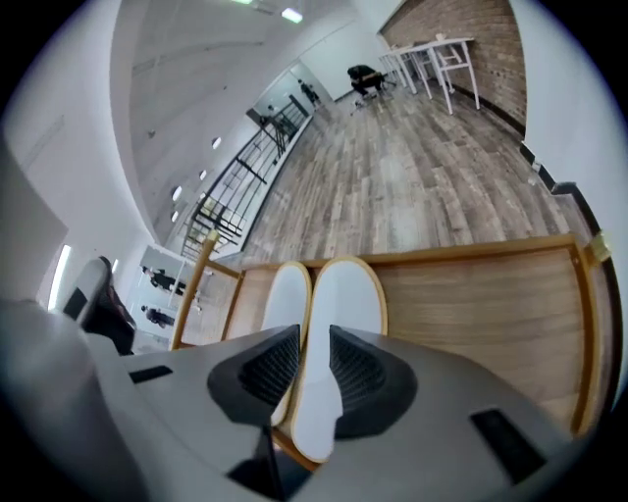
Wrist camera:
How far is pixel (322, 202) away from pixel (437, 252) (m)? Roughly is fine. 1.54 m
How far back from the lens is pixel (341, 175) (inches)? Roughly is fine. 60 in
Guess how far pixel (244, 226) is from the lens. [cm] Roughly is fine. 279 cm
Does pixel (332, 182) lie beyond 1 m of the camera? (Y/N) Y
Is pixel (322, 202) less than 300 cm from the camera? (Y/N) Y
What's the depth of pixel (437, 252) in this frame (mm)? 129 mm
